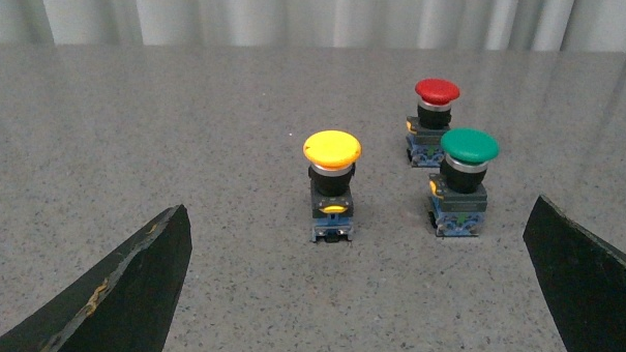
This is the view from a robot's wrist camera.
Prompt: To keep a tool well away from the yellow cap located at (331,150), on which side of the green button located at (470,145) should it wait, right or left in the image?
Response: right

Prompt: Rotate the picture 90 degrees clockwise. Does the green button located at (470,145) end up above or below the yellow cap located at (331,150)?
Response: below

